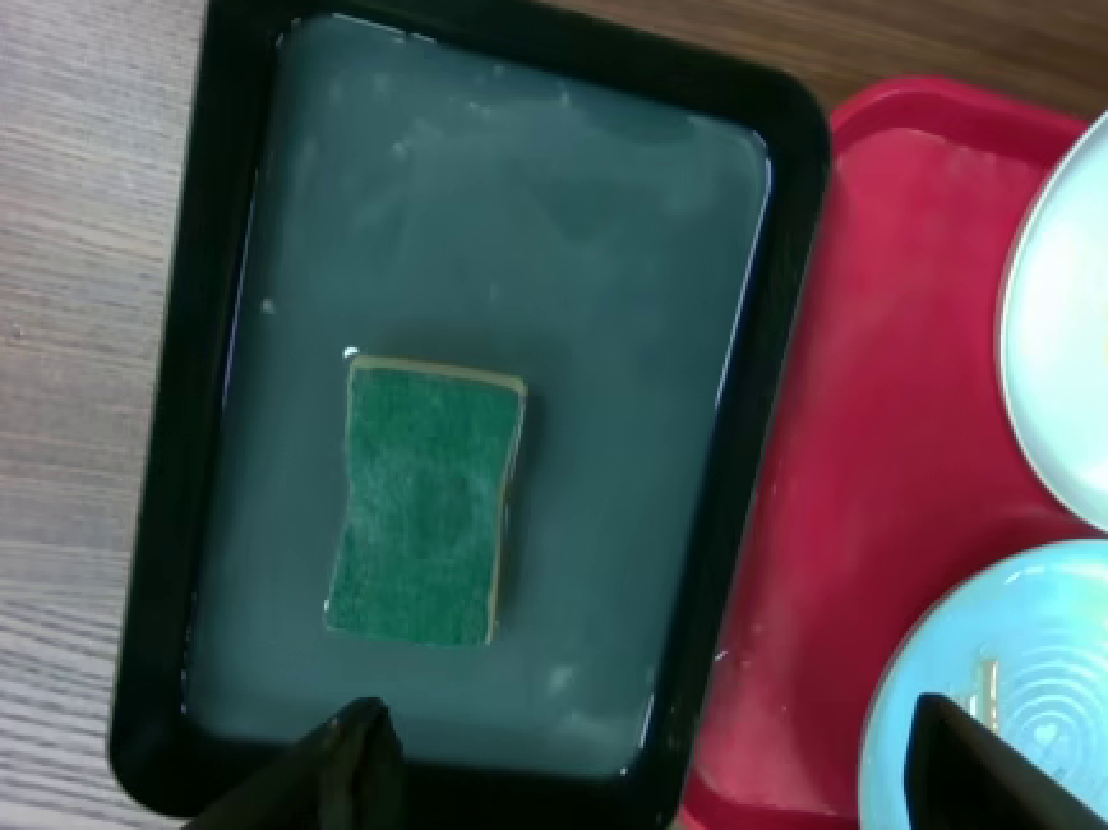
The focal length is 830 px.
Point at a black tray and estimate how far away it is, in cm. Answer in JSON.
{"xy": [496, 808], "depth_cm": 31.1}
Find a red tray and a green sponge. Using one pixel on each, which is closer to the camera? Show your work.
Red tray: at (899, 494), depth ≈ 32.6 cm
Green sponge: at (435, 417), depth ≈ 26.4 cm
Compare the depths: 26.4 < 32.6
Closer: green sponge
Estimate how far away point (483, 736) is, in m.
0.31
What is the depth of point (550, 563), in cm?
30.7
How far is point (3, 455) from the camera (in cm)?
27.5
